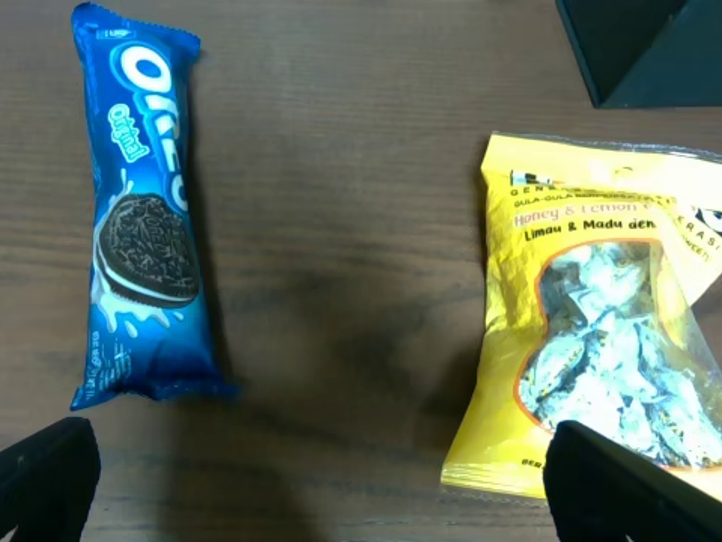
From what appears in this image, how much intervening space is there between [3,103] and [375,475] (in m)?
0.252

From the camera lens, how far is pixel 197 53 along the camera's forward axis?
25.3cm

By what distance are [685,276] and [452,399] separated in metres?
0.104

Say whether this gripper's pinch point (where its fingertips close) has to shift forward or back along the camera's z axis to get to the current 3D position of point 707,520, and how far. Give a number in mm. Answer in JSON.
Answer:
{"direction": "back", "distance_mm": 32}

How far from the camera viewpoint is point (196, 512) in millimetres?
175

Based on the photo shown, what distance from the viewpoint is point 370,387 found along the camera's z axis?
0.201 metres

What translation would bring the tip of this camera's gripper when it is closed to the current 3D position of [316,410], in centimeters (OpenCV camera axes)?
(-0.9, 2.2, 10.0)

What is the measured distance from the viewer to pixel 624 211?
7.51 inches

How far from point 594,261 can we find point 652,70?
0.429 feet

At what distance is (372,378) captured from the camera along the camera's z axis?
20.2 cm

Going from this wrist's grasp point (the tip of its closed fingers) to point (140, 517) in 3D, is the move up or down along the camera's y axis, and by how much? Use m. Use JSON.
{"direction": "down", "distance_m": 0.057}

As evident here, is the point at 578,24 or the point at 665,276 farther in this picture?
the point at 578,24

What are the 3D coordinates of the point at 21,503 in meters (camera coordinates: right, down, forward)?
(-0.051, 0.035, 0.069)

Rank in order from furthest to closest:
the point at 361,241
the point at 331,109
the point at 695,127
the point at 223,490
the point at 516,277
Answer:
the point at 695,127 > the point at 331,109 > the point at 361,241 > the point at 516,277 > the point at 223,490

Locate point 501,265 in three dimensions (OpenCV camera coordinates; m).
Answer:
(0.058, -0.002, 0.210)

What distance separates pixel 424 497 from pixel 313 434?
0.048 meters

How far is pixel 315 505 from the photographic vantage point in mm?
181

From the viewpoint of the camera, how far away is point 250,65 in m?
0.259

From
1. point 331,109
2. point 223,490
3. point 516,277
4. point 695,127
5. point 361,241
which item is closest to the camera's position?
point 223,490

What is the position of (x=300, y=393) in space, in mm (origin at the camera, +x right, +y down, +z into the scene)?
(-25, 50, 196)

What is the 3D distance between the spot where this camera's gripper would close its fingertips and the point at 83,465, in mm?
43

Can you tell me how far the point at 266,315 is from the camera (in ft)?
0.679

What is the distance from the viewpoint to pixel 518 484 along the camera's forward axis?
0.169 meters

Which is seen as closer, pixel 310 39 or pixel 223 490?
pixel 223 490

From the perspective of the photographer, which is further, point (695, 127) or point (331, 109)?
point (695, 127)

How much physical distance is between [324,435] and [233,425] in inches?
1.41

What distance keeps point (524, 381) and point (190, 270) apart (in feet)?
0.414
